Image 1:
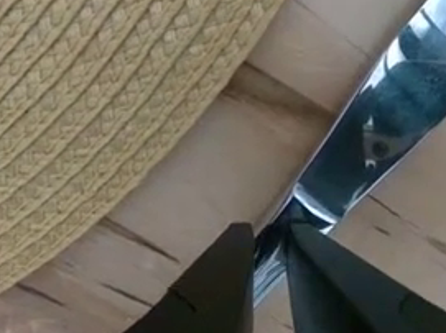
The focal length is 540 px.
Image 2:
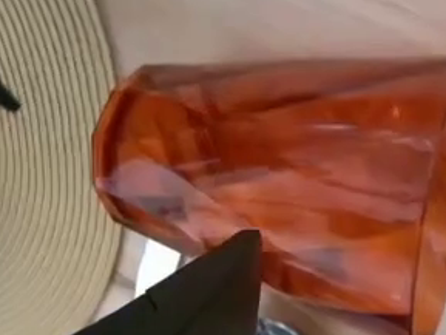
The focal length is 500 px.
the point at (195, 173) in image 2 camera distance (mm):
147
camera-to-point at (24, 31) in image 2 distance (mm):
260
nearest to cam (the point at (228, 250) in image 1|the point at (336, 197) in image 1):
point at (228, 250) in image 1
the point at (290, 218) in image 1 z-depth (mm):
114
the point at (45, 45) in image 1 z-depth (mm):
99
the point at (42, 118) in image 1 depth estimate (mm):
104
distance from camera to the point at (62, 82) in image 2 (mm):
258
